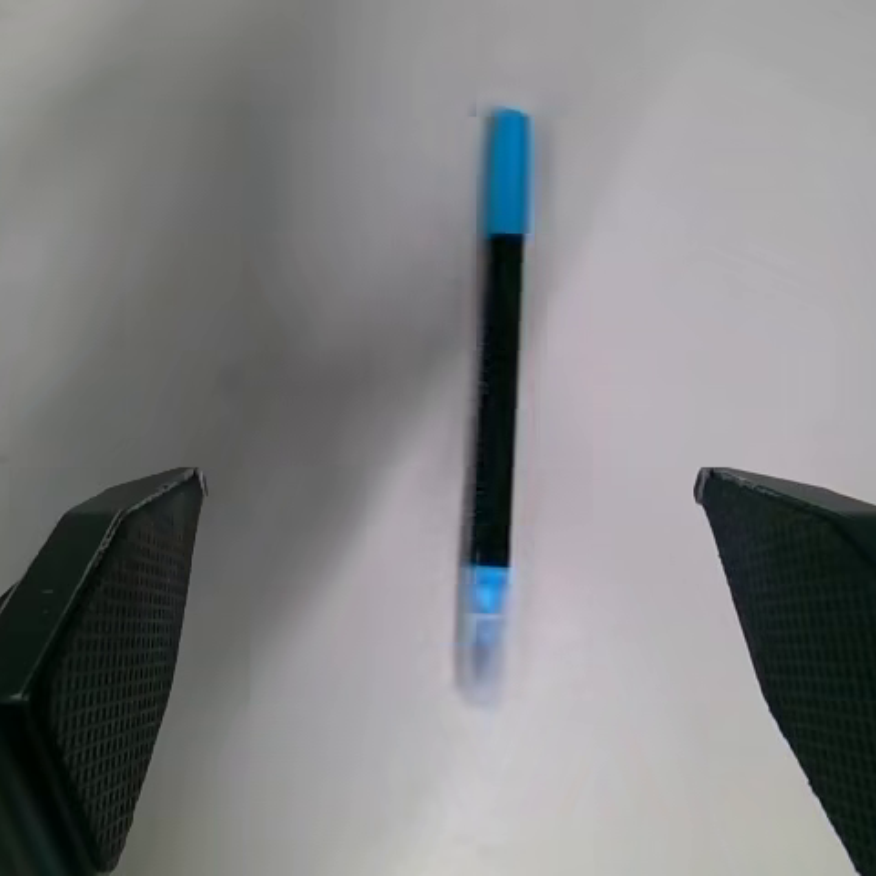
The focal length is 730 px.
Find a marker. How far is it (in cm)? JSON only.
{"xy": [508, 168], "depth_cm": 19.3}
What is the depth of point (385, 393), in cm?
18.5
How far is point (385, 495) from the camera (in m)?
0.181
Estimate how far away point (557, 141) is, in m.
0.198
